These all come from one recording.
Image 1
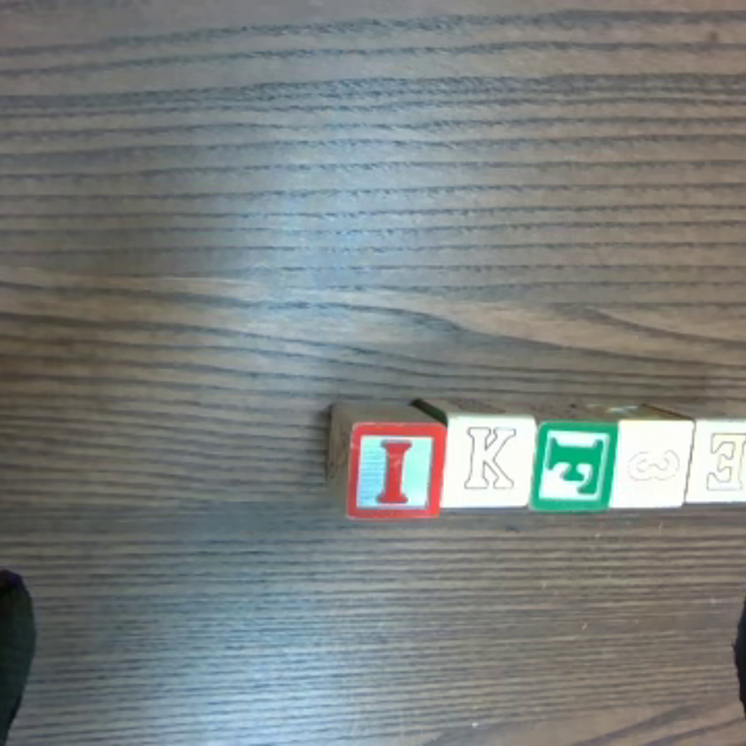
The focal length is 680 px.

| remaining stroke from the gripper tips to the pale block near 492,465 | 4.2 inches. |
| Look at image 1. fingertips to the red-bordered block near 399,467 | 4.3 inches. |
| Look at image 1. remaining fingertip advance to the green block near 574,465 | 4.4 inches. |
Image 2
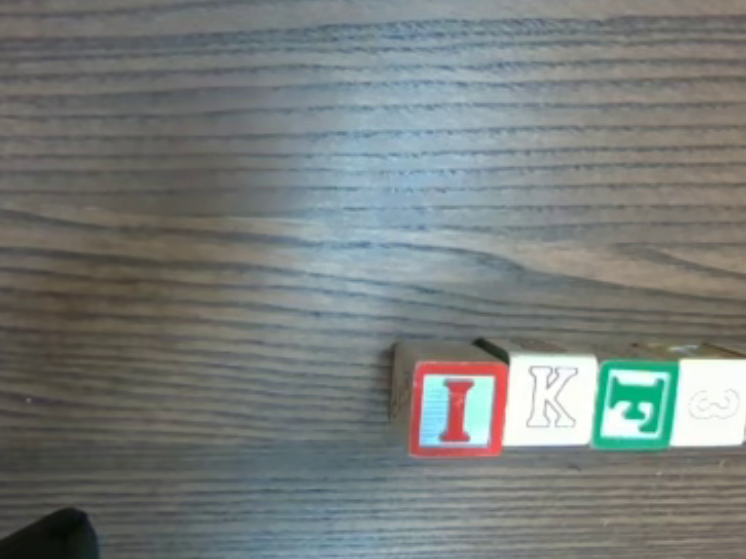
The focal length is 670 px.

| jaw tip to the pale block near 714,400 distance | 6.3 inches. |
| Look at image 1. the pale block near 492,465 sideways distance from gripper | Right 1.5 inches. |
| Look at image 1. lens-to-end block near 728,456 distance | 9.2 inches. |
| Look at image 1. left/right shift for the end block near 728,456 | Right 4.9 inches. |
